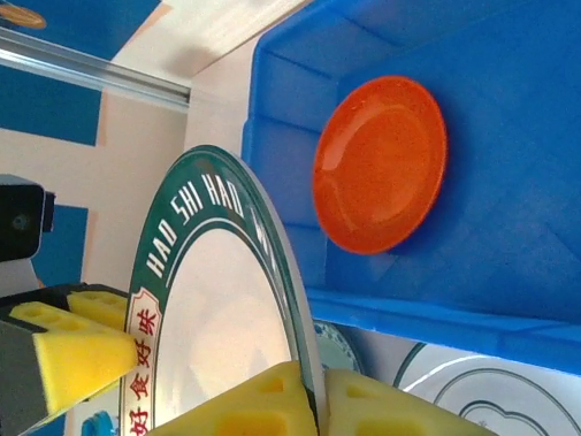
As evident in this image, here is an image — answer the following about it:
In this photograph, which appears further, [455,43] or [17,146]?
[17,146]

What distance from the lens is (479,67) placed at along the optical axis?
328 mm

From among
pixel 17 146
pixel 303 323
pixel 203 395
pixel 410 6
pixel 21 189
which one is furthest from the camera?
pixel 17 146

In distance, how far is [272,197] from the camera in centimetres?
41.7

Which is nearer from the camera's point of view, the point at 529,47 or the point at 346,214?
the point at 529,47

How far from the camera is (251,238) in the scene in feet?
0.43

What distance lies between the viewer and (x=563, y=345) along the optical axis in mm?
176

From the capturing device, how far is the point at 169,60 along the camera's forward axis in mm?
760

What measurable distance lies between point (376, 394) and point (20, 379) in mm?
179

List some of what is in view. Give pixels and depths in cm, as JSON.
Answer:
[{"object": "orange plate", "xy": [380, 165], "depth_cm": 38.9}]

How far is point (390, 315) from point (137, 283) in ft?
0.45

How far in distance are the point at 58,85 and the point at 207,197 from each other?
74.7cm

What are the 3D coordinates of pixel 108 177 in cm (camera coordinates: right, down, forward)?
(-31.6, -7.0, 80.7)

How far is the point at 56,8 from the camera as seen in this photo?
632 millimetres

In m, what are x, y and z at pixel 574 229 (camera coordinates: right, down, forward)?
(0.170, 0.007, 0.259)

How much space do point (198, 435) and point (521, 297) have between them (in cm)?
27.2

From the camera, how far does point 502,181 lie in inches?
11.91

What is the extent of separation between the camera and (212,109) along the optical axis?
734 millimetres
